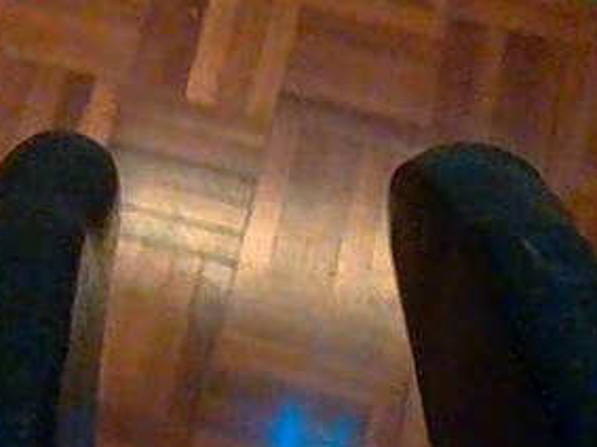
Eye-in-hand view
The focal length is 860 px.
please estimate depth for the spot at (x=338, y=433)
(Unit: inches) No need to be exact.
25 inches
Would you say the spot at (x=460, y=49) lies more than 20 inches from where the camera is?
yes
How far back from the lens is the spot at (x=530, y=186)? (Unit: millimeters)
92 millimeters
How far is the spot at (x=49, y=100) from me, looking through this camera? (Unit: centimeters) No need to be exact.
66 centimeters
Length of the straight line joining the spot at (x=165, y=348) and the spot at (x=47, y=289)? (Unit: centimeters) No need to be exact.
59 centimeters
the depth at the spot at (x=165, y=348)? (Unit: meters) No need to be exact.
0.64 meters
